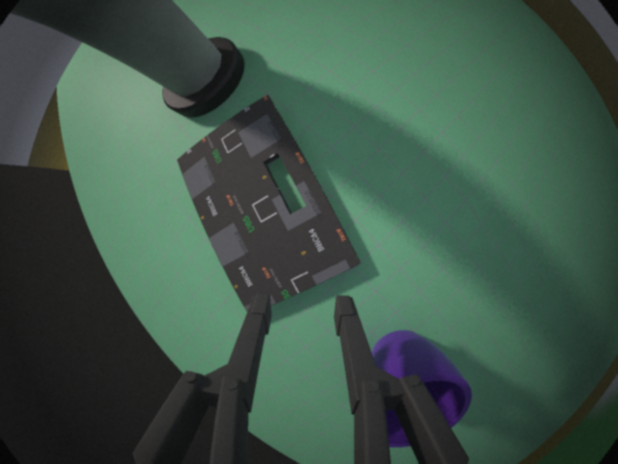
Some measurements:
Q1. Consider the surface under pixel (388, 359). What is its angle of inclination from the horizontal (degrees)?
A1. 84 deg

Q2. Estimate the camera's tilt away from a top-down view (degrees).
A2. 10 deg

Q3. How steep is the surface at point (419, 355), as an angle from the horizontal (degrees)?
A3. 86 deg

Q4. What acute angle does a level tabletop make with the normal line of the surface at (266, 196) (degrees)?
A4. 90 deg

